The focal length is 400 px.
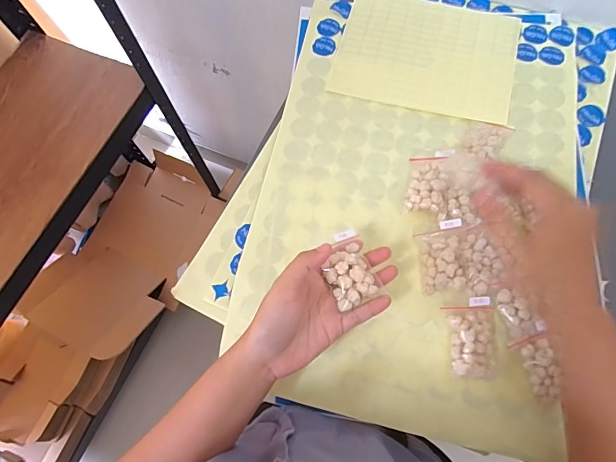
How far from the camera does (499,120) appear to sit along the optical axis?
0.445 m

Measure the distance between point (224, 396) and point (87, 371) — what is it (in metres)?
0.978

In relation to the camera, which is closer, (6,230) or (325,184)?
(325,184)

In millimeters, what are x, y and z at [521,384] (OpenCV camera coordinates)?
(187, 135, 350)

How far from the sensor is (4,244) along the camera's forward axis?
66.4 cm

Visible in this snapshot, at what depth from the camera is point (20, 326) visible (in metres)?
1.125

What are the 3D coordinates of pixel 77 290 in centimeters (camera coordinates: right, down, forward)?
(-67.1, 17.3, 116.1)

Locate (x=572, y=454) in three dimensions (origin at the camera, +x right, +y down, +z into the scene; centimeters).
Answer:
(19.5, 16.5, 29.5)

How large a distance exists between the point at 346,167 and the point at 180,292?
0.713 ft

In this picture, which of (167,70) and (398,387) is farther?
(167,70)

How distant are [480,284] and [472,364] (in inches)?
2.87

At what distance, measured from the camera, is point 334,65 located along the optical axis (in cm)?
48.8

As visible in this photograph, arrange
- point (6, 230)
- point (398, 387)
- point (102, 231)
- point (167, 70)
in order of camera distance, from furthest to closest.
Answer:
1. point (102, 231)
2. point (167, 70)
3. point (6, 230)
4. point (398, 387)

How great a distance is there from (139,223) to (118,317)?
0.289 metres

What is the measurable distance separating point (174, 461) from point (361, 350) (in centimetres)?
17.5

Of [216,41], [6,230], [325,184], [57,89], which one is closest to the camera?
[325,184]

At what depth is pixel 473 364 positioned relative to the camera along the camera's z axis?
346 mm

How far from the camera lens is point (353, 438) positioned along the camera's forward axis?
1.111 ft

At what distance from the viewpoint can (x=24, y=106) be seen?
0.767 metres

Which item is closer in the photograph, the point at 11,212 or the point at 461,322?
the point at 461,322

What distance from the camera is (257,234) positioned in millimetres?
410

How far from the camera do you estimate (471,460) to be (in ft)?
2.316

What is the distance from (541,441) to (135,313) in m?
1.110
